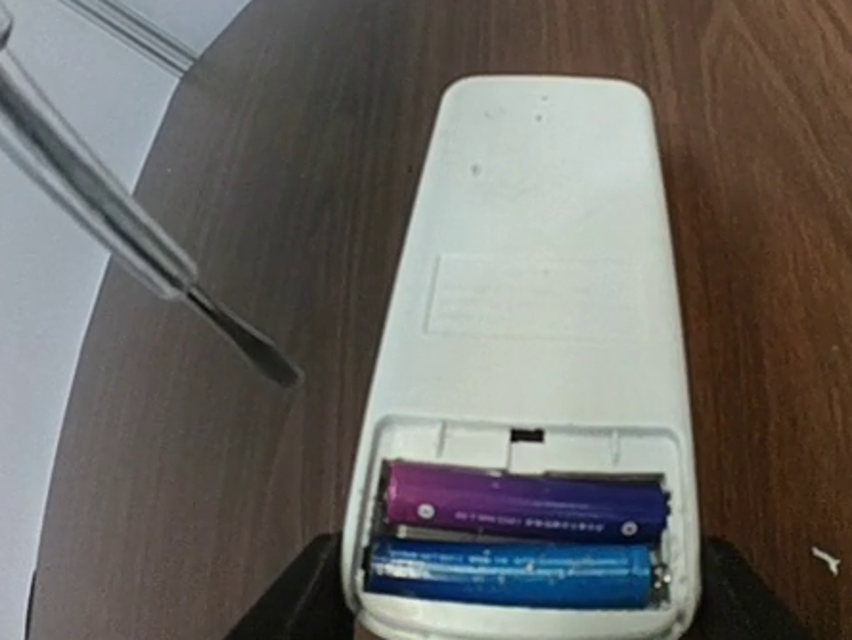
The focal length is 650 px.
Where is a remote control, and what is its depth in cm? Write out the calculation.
Pixel: (535, 257)
Edges: (376, 369), (686, 369)
Span in the image = 686 - 376 = 310 px
Physical span ≈ 5.2 cm
Distance from the camera = focal length × physical span / span in the image = 650 × 5.2 / 310 = 10.9 cm
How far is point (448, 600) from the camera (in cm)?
8.3
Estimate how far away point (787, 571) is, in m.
0.104
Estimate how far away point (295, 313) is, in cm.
26.2
